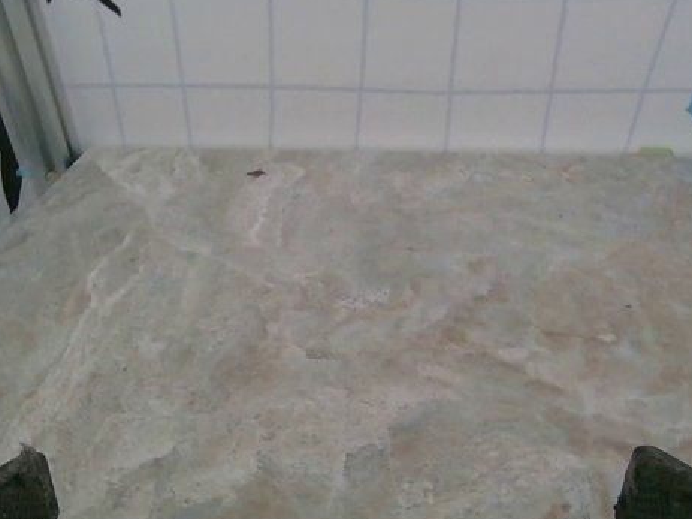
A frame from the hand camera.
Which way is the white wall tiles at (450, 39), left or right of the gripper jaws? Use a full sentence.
From the hand's current position, the white wall tiles at (450, 39) is to the right.
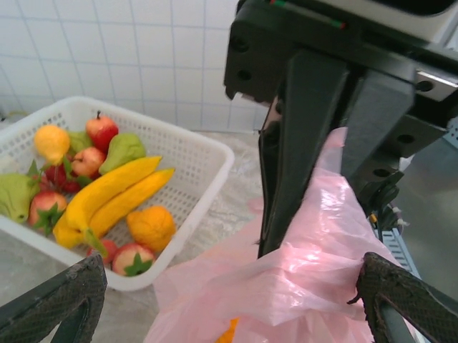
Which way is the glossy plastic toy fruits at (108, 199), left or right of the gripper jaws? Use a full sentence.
From the hand's current position, the glossy plastic toy fruits at (108, 199) is to the left.
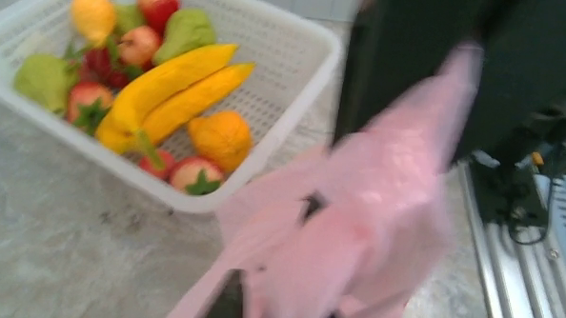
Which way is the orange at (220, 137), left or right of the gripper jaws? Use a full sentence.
From the hand's current position, the orange at (220, 137) is to the left.
